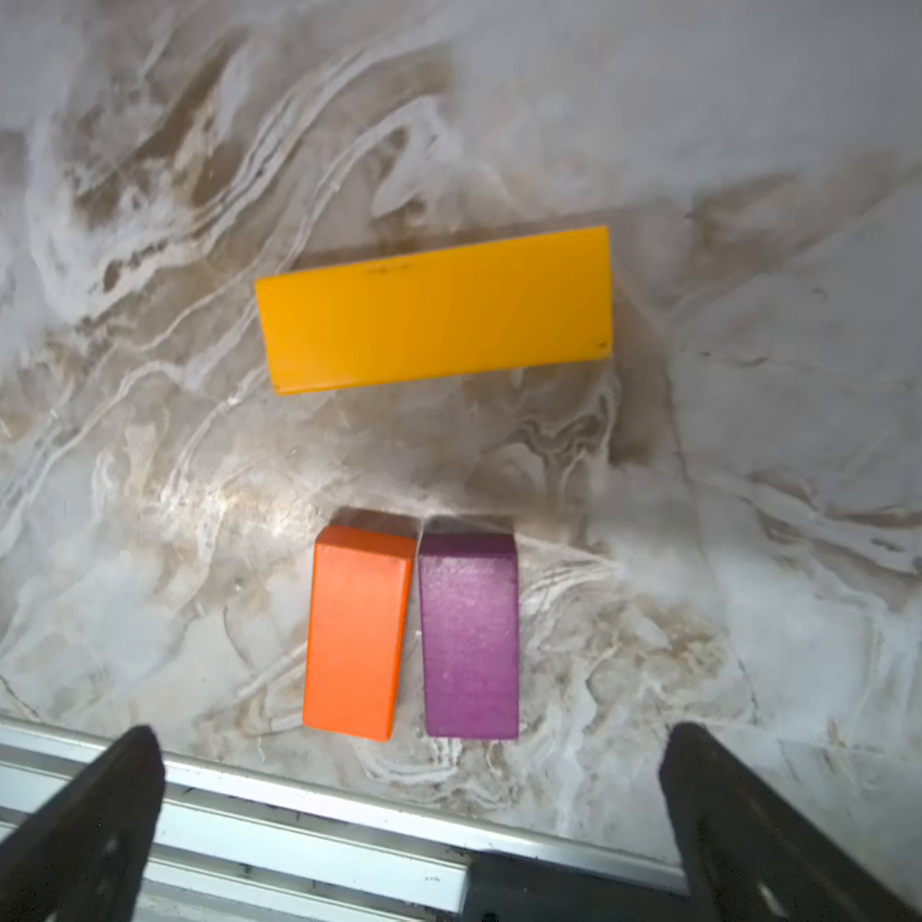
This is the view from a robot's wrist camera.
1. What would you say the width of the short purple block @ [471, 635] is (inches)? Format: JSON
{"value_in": 1}
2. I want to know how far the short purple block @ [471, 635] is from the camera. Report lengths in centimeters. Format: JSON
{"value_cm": 15}
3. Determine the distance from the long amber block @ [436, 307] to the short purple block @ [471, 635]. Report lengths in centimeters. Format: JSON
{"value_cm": 9}
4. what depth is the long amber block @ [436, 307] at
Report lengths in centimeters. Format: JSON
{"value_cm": 13}
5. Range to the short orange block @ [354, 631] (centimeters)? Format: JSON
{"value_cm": 16}
